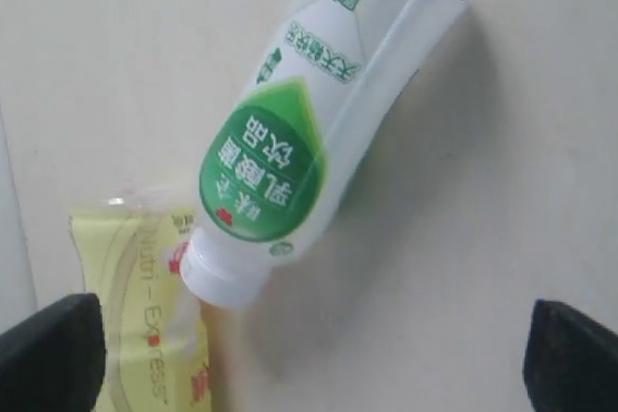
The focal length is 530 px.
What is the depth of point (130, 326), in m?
0.27
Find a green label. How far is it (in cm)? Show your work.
Position in the image: (264, 168)
Opposite edges: (242, 103), (281, 237)
Size in pixels = sqrt((281 - 242)**2 + (237 - 103)**2) = 140 px
True size ~ 5.5 cm
Depth = focal length * true size / size in pixels = 530 * 5.5 / 140 = 20.8 cm
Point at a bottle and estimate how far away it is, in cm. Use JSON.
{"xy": [370, 15], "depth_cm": 18.3}
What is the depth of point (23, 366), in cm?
8.9
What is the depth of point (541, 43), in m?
0.21
